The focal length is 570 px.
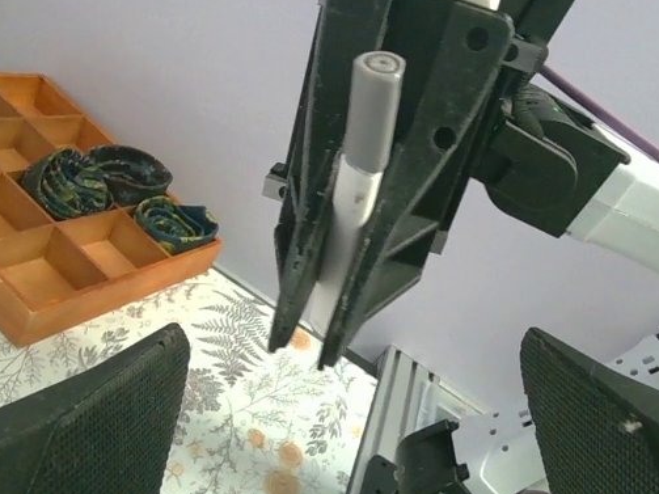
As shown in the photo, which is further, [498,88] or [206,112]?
[206,112]

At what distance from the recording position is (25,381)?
19.19 inches

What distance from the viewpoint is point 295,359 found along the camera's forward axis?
69.4cm

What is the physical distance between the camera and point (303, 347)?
71.8 centimetres

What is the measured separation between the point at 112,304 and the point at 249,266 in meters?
0.228

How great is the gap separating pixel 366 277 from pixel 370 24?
8.3 centimetres

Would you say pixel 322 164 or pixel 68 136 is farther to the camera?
pixel 68 136

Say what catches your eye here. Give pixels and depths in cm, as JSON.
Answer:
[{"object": "wooden tray", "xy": [109, 296], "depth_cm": 57.3}]

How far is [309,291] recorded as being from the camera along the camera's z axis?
0.574 feet

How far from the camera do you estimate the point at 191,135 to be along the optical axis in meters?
0.763

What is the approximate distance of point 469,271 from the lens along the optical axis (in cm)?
75.1

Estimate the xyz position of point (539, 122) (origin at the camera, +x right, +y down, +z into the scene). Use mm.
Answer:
(106, -63, 280)

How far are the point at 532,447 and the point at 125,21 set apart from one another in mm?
672

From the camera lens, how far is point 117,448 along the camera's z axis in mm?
106

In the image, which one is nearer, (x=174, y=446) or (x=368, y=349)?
(x=174, y=446)

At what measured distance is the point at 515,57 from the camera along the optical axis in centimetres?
19.9

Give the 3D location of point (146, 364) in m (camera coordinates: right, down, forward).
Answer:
(-0.039, 0.025, 0.121)

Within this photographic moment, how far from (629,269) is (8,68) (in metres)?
0.864
